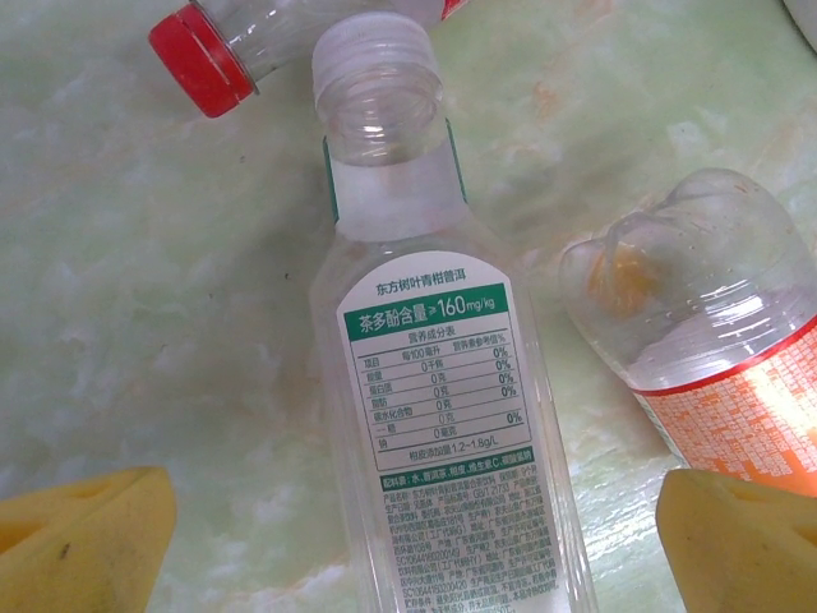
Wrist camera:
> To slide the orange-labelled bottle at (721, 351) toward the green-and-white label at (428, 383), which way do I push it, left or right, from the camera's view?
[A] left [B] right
A
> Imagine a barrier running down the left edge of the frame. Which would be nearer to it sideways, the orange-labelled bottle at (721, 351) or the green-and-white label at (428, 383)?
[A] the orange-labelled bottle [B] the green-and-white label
B
